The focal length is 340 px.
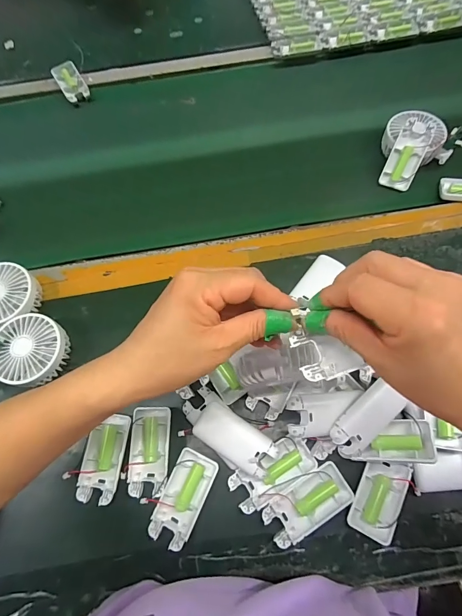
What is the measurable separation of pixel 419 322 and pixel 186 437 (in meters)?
0.303

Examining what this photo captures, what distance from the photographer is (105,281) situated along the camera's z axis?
483 mm

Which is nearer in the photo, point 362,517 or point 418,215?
point 362,517

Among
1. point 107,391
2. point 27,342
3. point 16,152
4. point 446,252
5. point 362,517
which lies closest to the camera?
point 107,391

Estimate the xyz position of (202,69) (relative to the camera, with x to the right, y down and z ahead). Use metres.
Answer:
(-0.055, -0.455, 0.654)

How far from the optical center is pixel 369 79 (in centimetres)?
59.8

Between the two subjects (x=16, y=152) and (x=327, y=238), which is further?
(x=16, y=152)

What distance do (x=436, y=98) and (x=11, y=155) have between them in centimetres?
75.9

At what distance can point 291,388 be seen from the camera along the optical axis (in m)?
0.405

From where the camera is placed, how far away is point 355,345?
221mm

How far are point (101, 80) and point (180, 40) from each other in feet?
0.621

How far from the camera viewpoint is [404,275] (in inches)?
7.79

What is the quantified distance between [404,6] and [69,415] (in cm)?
89.7

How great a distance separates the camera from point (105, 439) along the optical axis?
1.311 feet

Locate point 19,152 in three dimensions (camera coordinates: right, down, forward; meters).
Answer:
(-0.398, -0.293, 0.645)

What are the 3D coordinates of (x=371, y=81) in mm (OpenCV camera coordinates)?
(245, -395, 598)

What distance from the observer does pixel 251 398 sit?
408mm

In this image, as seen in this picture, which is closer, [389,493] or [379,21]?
[389,493]

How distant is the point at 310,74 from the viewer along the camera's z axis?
0.631 metres

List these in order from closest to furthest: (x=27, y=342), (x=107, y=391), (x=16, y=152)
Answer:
(x=107, y=391) → (x=27, y=342) → (x=16, y=152)

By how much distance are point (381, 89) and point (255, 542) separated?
71.0 cm

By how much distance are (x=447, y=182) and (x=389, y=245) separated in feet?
0.478

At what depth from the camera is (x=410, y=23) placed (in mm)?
637
